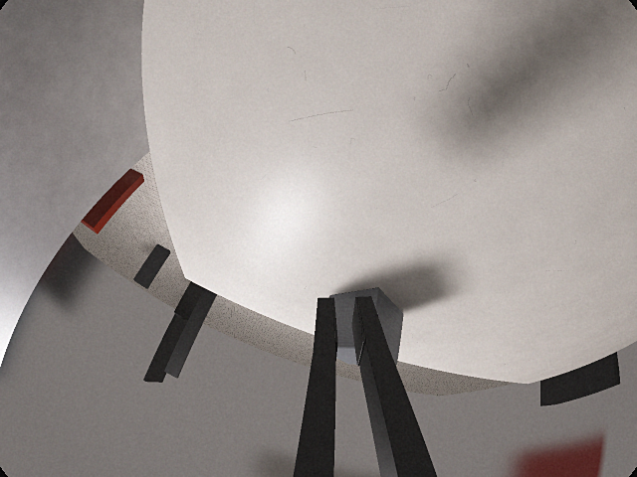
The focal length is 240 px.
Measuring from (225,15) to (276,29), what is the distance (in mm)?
28

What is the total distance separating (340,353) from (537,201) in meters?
0.20

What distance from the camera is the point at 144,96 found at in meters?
0.12

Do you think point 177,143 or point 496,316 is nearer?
point 177,143

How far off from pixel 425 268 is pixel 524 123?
0.408ft

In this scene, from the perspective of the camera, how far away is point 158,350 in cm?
208.1

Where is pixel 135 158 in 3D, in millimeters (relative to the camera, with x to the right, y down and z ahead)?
(-419, -184, 429)

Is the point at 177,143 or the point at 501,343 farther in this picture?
the point at 501,343

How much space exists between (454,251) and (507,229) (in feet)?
0.14

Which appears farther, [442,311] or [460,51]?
[442,311]

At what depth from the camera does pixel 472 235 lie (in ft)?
0.44

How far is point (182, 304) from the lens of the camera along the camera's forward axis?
5.805ft

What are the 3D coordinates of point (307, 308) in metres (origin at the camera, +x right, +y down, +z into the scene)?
(-0.014, 0.085, 0.287)

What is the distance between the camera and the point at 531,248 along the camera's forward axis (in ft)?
0.41

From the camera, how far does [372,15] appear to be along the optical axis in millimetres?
65

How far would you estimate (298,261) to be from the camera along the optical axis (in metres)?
0.21

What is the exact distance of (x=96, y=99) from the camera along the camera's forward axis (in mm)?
240

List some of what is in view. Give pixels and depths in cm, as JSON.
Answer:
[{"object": "block", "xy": [386, 317], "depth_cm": 20.5}]
